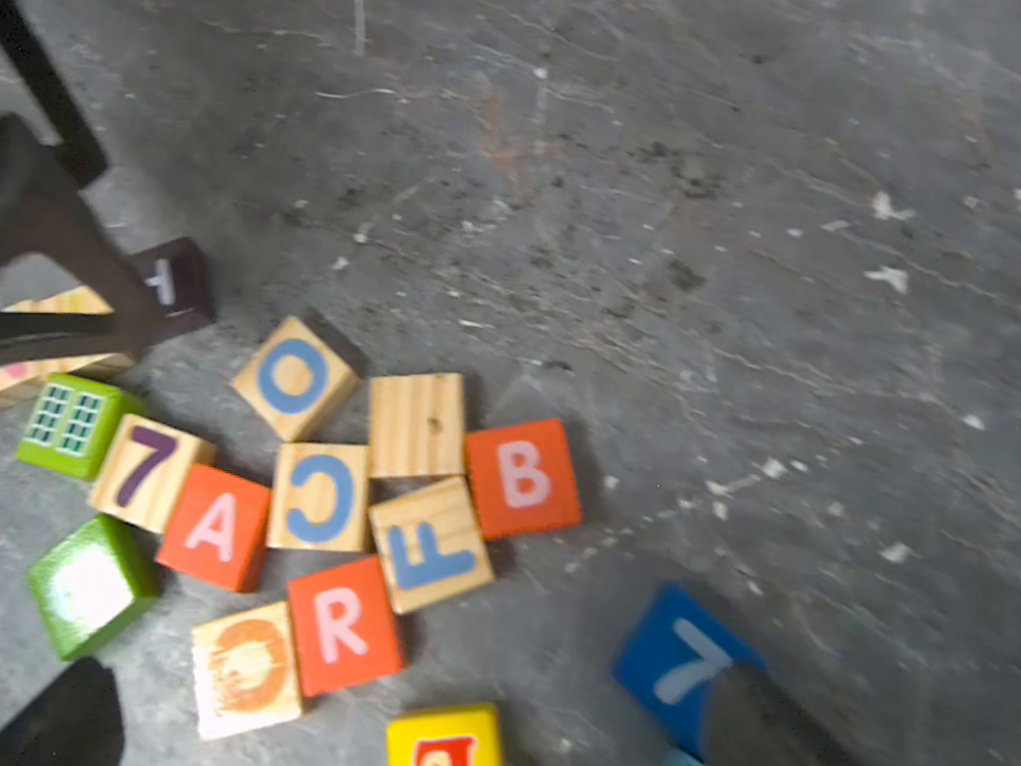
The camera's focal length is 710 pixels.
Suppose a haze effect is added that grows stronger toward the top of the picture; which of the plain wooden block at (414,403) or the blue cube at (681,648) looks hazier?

the plain wooden block

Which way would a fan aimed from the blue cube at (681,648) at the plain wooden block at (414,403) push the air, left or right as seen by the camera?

left

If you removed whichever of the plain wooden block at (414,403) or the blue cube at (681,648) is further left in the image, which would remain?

the blue cube

